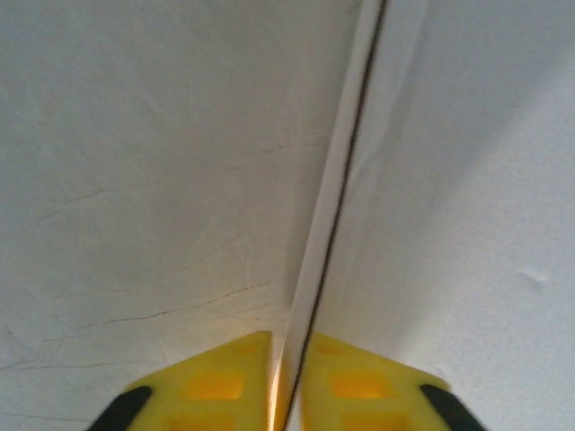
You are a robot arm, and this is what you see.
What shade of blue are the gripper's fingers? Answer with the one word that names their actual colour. Yellow
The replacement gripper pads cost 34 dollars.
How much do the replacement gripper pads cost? The replacement gripper pads cost 34 dollars.
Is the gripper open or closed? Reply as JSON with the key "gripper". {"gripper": "closed"}
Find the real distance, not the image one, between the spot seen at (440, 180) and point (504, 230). 2.3 cm
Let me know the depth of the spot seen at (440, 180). 7.8 cm
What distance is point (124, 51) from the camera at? 6.4 cm
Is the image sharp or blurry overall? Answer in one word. Blurry
